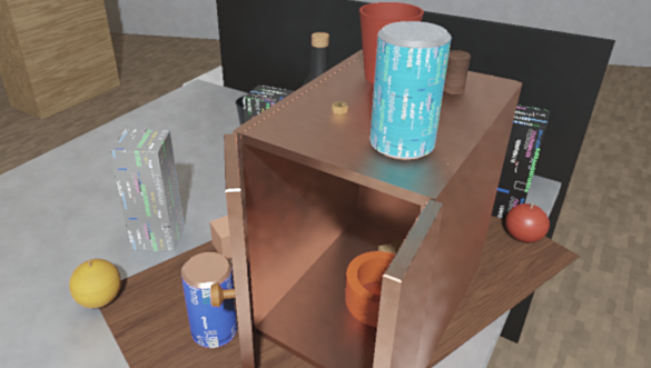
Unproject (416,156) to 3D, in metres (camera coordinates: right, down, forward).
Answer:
(0.089, -0.028, 0.520)

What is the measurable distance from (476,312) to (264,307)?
31.2 cm

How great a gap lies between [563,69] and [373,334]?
703mm

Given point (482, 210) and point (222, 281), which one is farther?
point (482, 210)

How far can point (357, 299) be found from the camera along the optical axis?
739 millimetres

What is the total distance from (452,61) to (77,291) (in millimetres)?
601

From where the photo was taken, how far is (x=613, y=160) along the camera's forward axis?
7.642 ft

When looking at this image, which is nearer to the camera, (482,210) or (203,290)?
(203,290)

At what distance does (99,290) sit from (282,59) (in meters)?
0.898

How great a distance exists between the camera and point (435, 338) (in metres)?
0.709

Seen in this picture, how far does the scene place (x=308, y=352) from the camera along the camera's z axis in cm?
70.9

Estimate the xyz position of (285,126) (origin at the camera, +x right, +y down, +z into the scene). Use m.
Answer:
(-0.045, -0.065, 0.578)

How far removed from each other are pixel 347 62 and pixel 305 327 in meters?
0.380

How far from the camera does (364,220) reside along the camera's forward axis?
94.5cm

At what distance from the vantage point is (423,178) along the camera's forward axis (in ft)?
1.633

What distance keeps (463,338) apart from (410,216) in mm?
217

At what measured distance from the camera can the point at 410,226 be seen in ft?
2.958

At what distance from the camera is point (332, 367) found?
692 millimetres

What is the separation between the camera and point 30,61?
2382 mm

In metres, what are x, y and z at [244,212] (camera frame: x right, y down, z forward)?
(-0.099, 0.035, 0.626)
